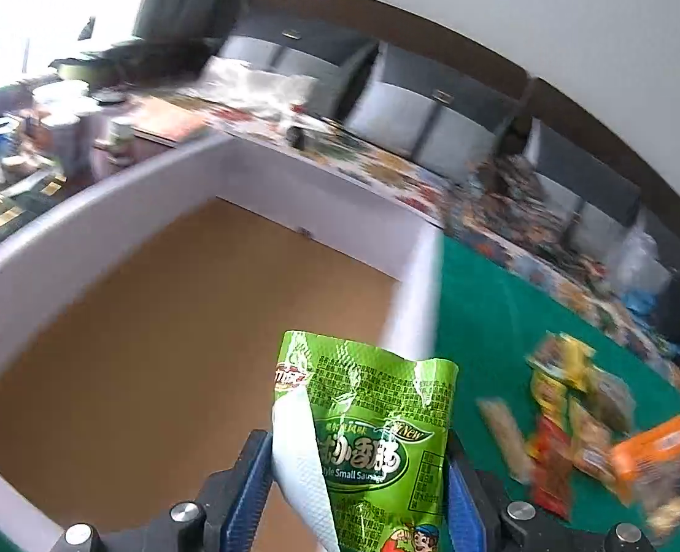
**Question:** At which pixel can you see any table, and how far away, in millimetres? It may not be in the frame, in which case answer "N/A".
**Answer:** (x=500, y=313), 566 millimeters

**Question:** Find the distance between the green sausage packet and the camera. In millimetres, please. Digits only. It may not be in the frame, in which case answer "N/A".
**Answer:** 85

